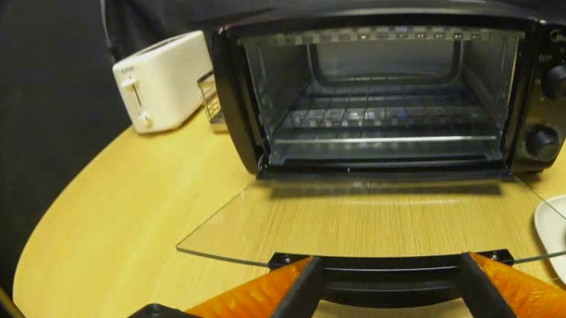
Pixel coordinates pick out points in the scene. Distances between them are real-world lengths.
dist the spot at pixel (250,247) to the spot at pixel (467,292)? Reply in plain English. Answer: Measured point to point, the spot at pixel (250,247) and the spot at pixel (467,292) are 20.3 cm apart.
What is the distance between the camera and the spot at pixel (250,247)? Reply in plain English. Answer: From the lens, the spot at pixel (250,247) is about 27.3 cm away.
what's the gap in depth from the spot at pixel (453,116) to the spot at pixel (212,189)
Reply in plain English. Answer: Depth-wise, the spot at pixel (212,189) exceeds the spot at pixel (453,116) by 7.5 cm.
